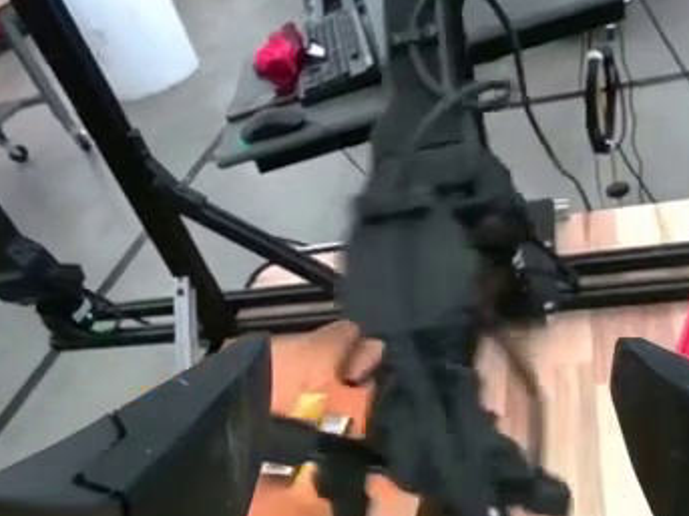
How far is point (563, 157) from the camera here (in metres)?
2.441

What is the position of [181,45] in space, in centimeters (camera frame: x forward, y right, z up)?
(434.8, -106.3, 140.3)

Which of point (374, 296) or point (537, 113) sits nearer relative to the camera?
point (374, 296)

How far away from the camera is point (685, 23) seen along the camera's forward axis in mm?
3090

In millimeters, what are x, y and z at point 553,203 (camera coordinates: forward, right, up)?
(832, 271, 70)

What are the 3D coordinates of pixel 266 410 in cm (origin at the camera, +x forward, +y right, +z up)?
(10.4, -1.2, -2.4)

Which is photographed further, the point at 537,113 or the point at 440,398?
the point at 537,113

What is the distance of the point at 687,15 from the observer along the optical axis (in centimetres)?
314.3

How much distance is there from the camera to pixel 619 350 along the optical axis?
0.102 metres

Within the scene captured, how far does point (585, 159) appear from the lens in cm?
238.7

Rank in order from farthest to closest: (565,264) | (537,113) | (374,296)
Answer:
(537,113)
(565,264)
(374,296)

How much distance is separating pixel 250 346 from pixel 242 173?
3136 millimetres

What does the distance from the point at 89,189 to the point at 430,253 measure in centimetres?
359.7

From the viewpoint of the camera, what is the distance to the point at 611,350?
2.147 ft

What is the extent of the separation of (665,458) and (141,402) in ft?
0.228

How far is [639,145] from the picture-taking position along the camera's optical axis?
239.6 cm

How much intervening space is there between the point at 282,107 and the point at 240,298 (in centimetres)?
50.0

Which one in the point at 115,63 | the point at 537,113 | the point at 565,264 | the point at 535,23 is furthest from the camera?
the point at 115,63

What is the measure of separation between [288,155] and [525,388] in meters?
0.663

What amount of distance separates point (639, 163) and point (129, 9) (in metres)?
3.261

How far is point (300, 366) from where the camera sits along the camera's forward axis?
0.731 metres

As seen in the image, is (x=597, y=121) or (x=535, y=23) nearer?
(x=535, y=23)

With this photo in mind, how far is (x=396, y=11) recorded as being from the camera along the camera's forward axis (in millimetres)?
429
